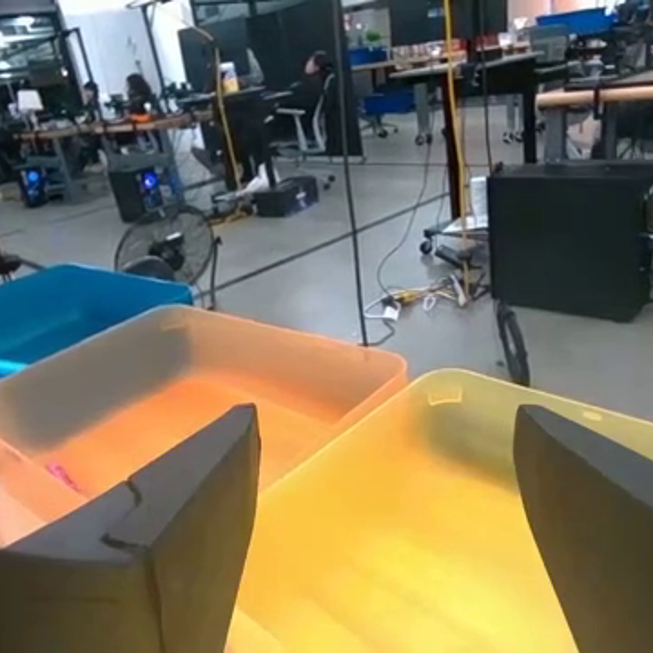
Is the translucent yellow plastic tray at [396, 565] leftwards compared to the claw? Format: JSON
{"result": false}
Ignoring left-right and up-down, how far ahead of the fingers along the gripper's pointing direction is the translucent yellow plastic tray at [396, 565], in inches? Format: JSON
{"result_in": 5.6}
